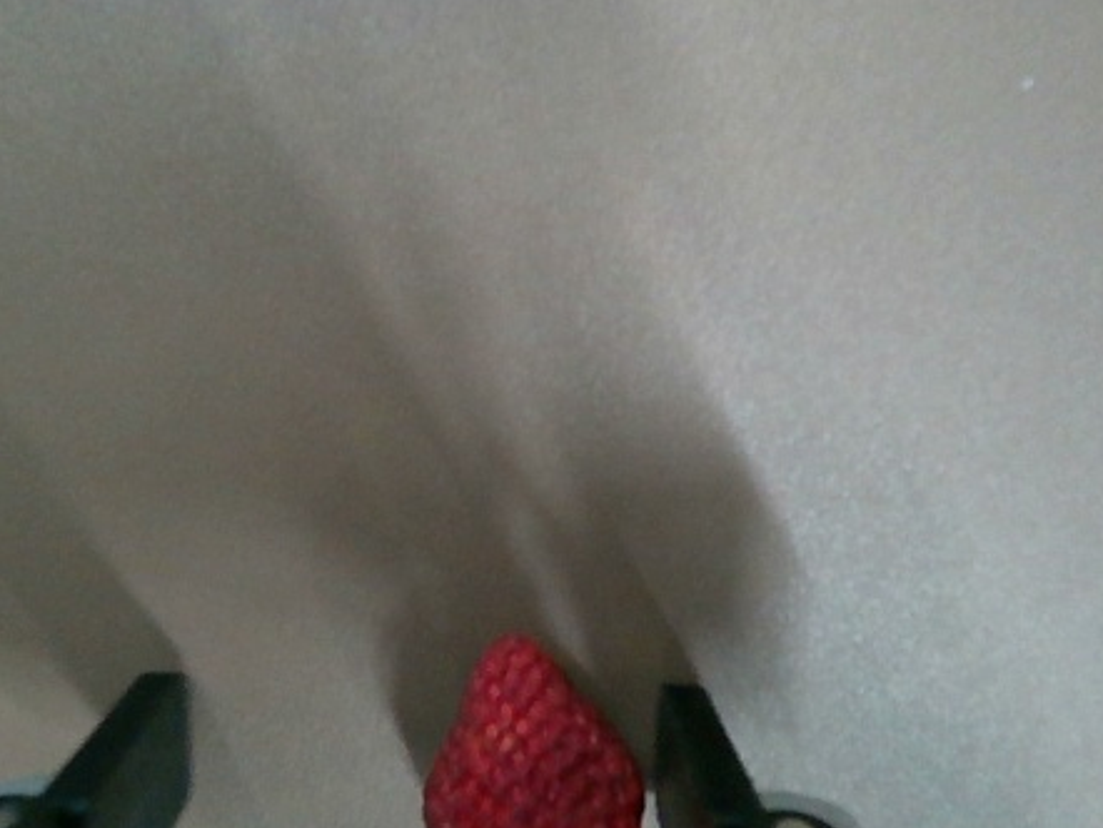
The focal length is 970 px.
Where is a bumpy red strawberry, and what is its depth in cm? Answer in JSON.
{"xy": [532, 791], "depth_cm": 13.3}
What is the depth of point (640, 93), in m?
0.127
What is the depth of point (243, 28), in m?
0.127
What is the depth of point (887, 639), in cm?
14.3
